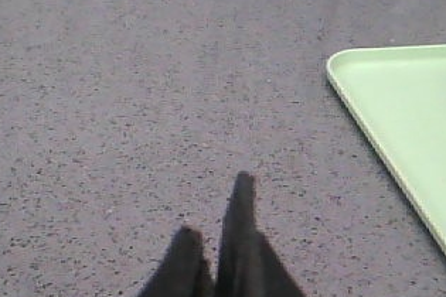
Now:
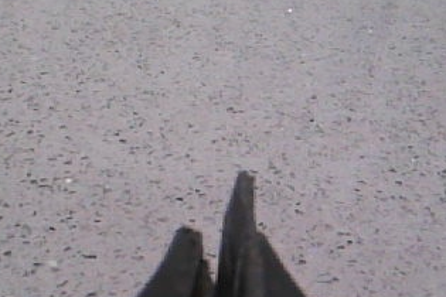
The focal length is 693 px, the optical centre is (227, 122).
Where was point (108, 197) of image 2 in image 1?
out of view
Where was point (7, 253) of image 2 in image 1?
out of view
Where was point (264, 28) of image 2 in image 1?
[81, 251]
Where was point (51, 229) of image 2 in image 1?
out of view
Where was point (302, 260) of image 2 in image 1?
out of view
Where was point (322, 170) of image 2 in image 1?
out of view
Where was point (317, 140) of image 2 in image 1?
out of view
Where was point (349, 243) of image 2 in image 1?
out of view
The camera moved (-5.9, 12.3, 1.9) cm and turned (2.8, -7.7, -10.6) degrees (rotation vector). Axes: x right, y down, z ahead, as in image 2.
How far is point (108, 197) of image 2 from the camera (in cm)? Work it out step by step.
In image 1: out of view, so can't triangulate
Depth: about 22.2 cm
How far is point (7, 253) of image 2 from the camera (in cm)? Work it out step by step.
In image 1: out of view, so can't triangulate
Depth: about 19.5 cm
